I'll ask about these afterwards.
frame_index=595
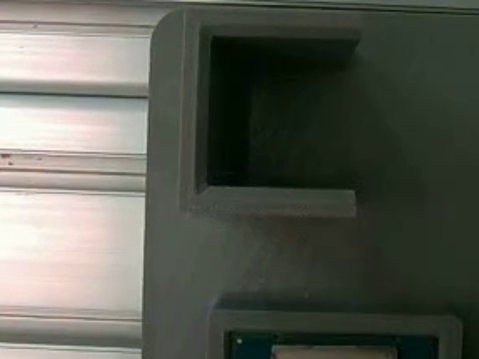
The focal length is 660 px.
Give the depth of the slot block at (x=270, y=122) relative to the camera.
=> 160 mm
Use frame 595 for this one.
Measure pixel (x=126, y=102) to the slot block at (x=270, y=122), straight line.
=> 38 mm
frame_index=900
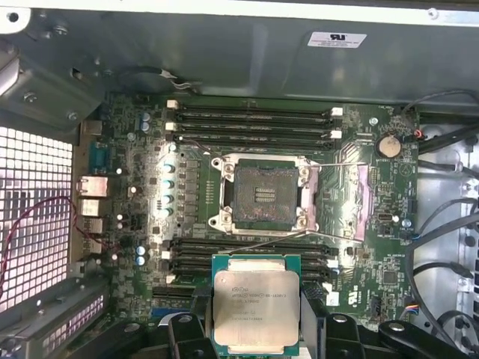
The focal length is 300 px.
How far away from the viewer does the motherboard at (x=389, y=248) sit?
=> 279 mm
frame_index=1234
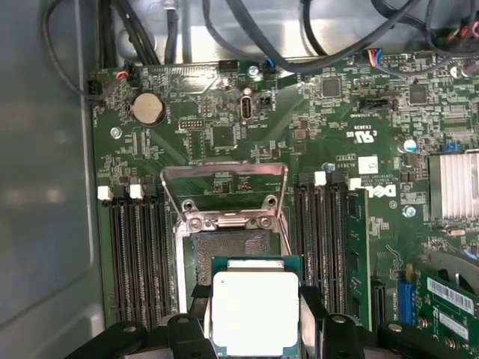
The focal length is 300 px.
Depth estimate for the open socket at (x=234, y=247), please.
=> 198 mm
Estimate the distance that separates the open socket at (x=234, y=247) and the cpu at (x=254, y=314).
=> 61 mm
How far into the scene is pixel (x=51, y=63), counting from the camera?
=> 166 mm
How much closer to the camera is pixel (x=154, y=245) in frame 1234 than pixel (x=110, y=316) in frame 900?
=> 68 mm
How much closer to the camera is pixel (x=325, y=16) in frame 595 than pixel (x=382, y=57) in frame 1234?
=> 74 mm
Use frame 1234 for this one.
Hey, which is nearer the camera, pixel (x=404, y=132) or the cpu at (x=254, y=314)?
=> the cpu at (x=254, y=314)
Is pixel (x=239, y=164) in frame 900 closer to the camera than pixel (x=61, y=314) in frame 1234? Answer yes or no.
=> no
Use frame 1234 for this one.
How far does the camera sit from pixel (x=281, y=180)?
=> 202 mm
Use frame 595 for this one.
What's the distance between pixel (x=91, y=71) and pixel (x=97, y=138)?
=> 17 mm
